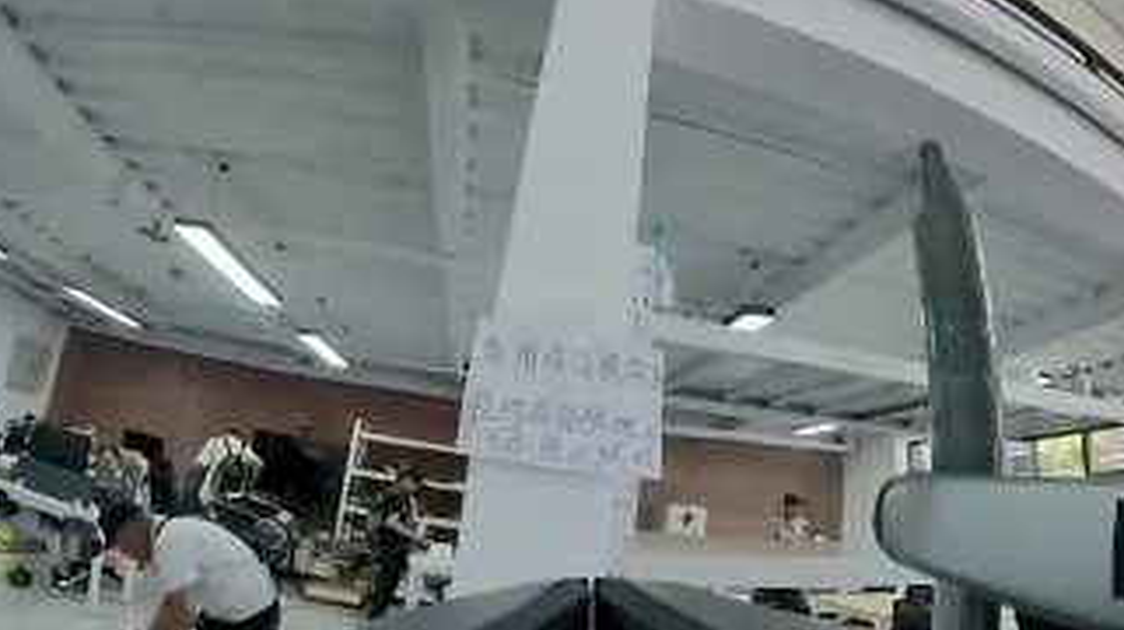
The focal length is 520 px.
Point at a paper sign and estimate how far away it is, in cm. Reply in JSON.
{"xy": [576, 404], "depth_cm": 75.3}
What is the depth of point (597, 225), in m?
0.852
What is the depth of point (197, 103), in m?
1.889
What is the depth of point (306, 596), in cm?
467.1
